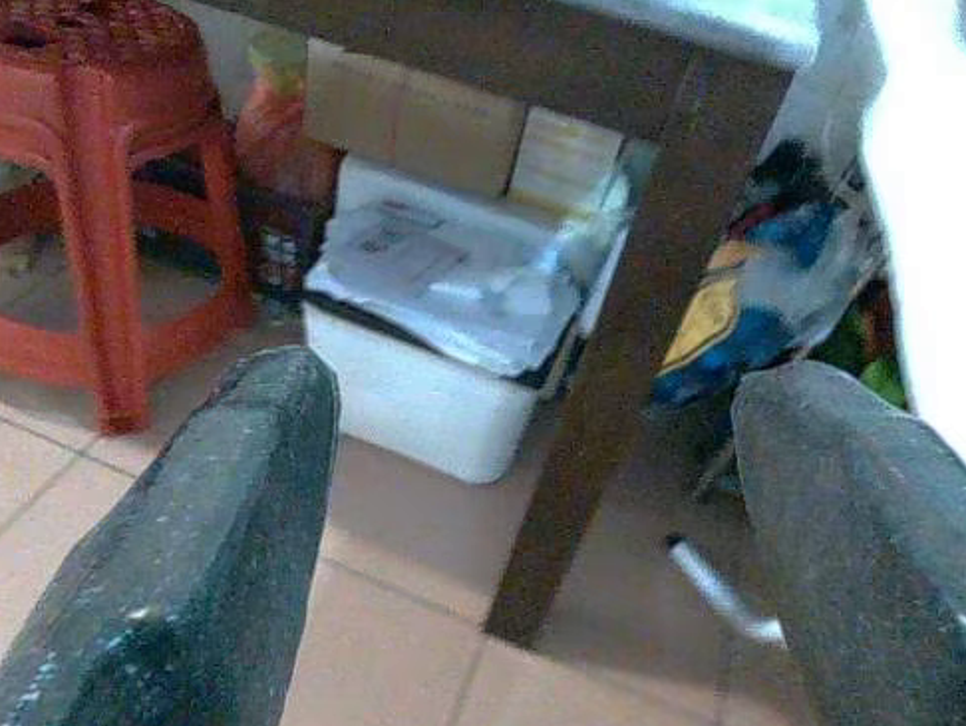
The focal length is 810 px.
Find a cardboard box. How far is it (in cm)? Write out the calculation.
Pixel: (444, 132)
Opposite edges: (306, 87), (514, 154)
Size in the image = √((514 - 306)² + (154 - 87)²) = 219 px
Physical size ≈ 29.9 cm
Depth = focal length × physical size / size in the image = 810 × 29.9 / 219 = 110.6 cm
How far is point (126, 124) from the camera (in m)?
0.858
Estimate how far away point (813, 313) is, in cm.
83.0
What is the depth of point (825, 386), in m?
0.089
